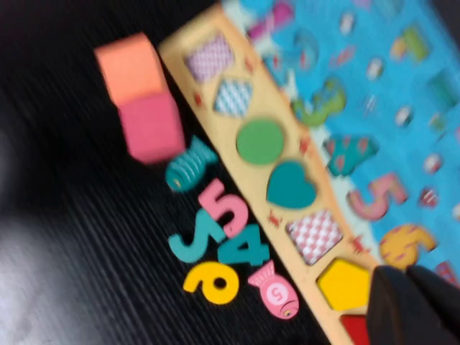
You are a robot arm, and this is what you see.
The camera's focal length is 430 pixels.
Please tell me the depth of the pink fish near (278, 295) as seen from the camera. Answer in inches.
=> The camera is 12.7in from the pink fish near (278, 295).
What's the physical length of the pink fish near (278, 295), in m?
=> It measures roughly 0.042m.
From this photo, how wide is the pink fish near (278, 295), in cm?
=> I'd estimate 2.3cm.
